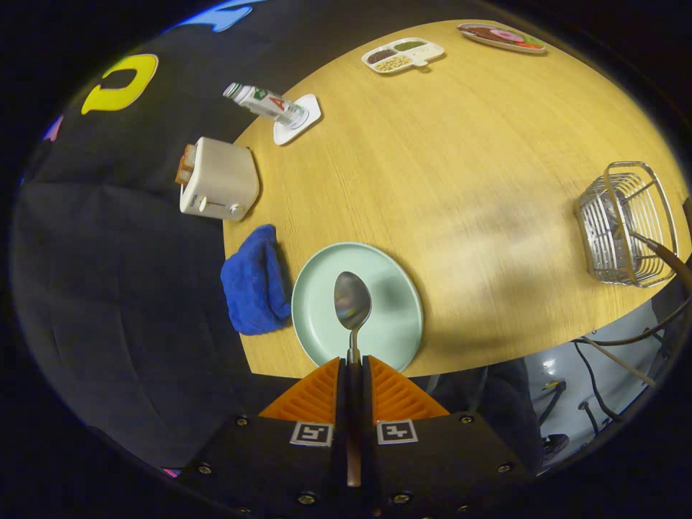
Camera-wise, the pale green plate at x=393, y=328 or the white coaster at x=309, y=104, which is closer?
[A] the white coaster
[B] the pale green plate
[B]

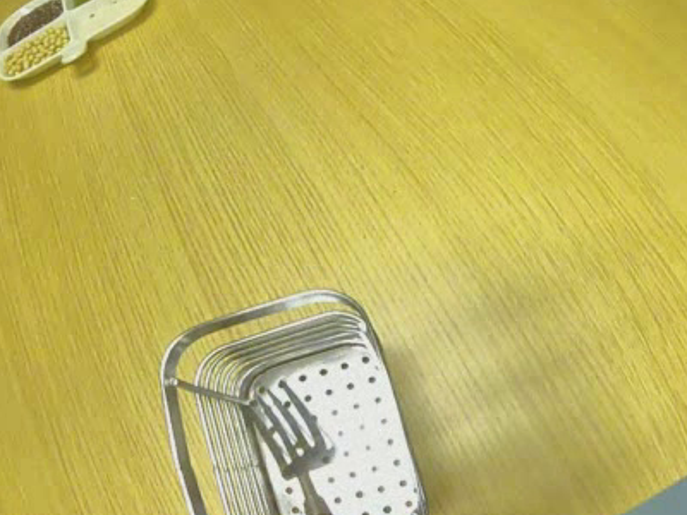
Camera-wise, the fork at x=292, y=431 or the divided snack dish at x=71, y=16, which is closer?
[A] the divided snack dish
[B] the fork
[B]

